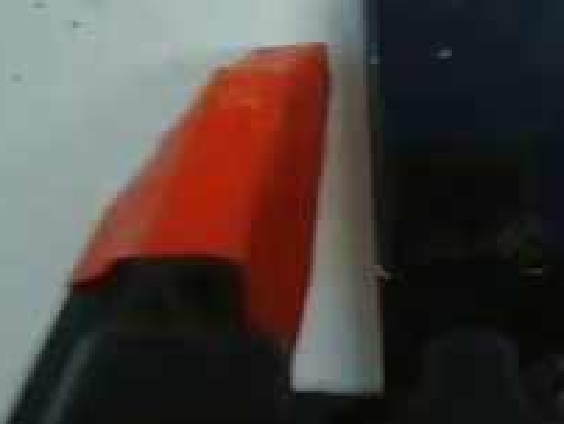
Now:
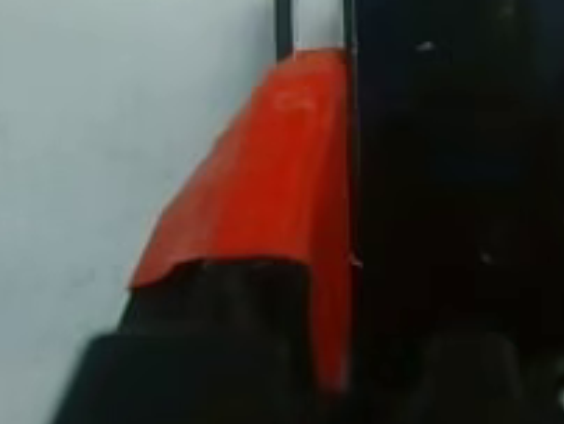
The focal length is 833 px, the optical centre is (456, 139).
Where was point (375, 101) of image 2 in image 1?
moved
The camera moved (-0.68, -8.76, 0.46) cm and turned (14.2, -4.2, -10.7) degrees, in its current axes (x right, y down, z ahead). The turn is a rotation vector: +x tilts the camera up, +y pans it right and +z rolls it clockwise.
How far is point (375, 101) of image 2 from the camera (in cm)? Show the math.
Same point in image 1: it moved, so can't triangulate
Depth ≈ 11.2 cm
